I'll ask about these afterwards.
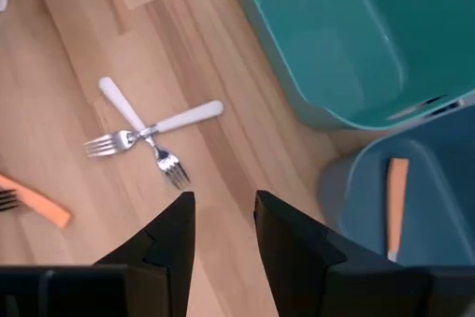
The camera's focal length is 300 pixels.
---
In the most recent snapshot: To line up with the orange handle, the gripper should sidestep left.
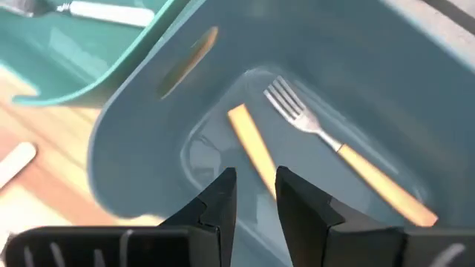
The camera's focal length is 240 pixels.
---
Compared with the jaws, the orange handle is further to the right in the image.
